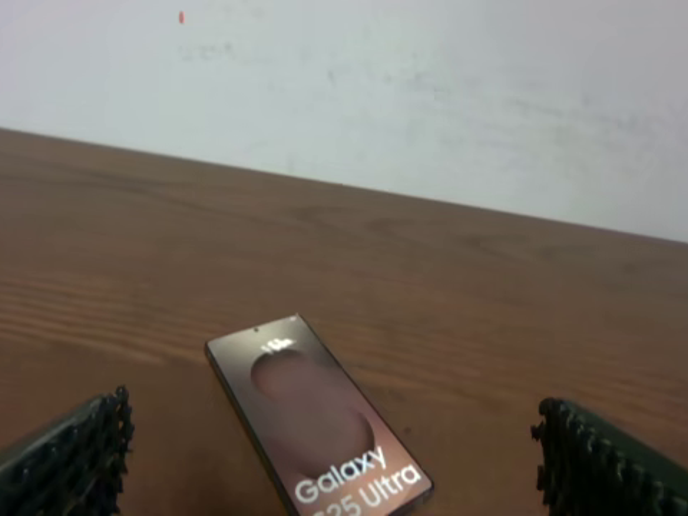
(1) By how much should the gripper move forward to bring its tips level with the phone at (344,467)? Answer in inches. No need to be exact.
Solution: 4
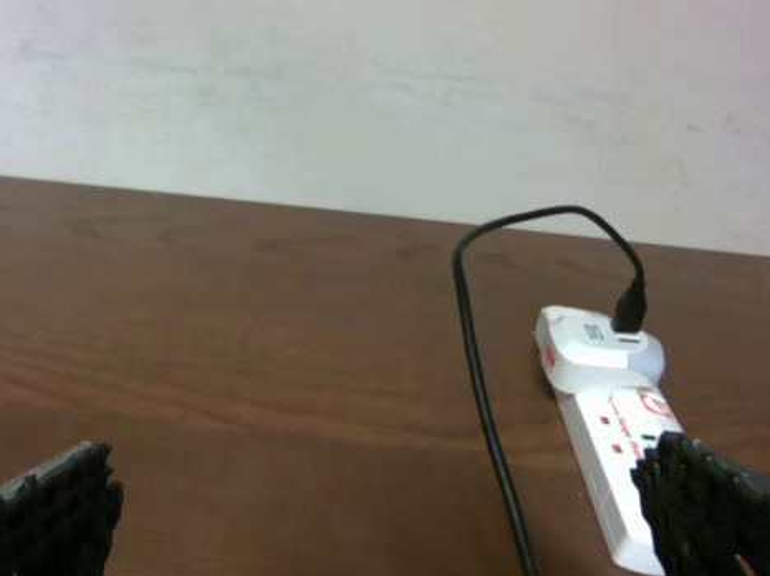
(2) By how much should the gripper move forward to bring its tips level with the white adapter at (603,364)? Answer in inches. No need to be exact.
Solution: 8
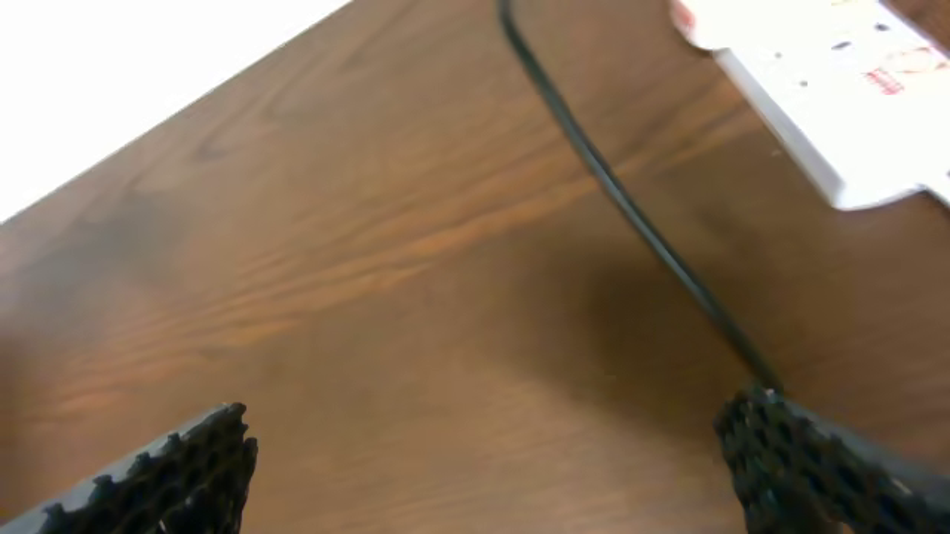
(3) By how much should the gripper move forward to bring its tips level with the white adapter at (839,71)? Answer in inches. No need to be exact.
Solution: 6
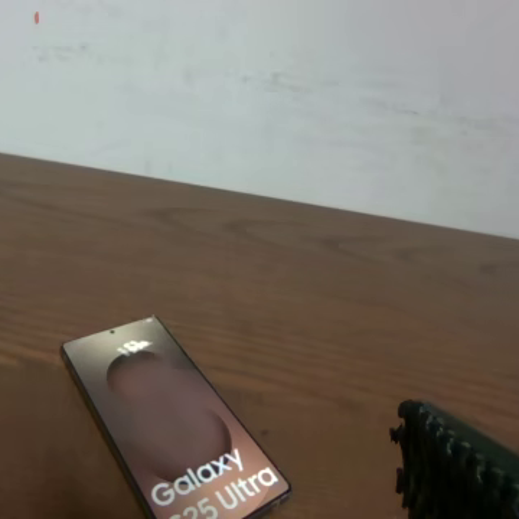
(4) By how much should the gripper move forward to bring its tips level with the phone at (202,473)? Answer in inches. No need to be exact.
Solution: 4
